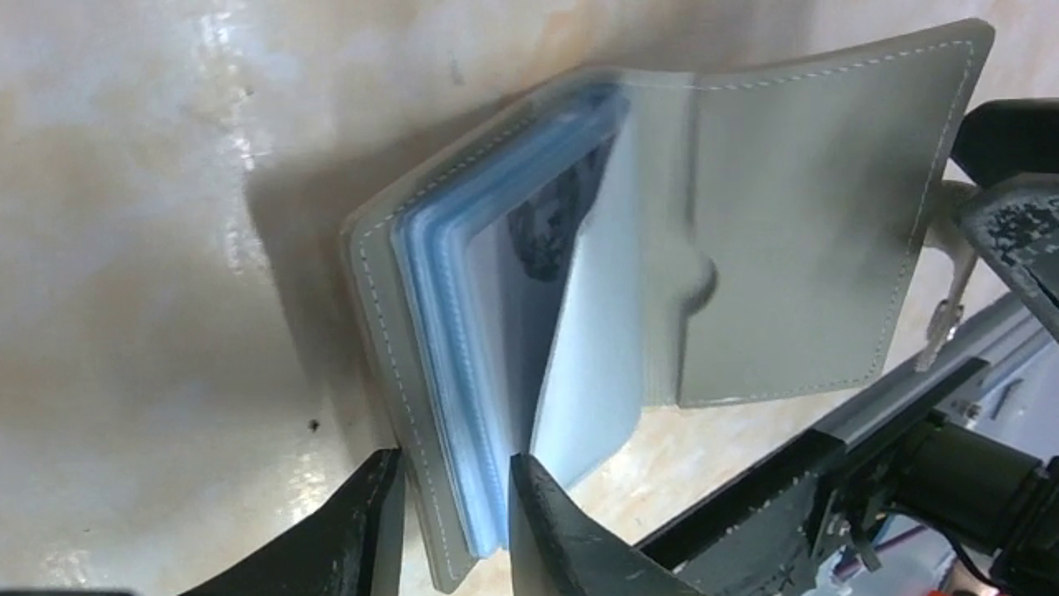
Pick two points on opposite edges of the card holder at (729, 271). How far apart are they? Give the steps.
True size ≈ 13.5 cm
Edges: (385, 394), (966, 101)
Size in the image = sqrt((966 - 385)^2 + (394 - 101)^2) = 651 px
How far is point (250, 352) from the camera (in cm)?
13.6
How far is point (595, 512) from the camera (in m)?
0.247
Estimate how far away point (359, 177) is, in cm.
13.5
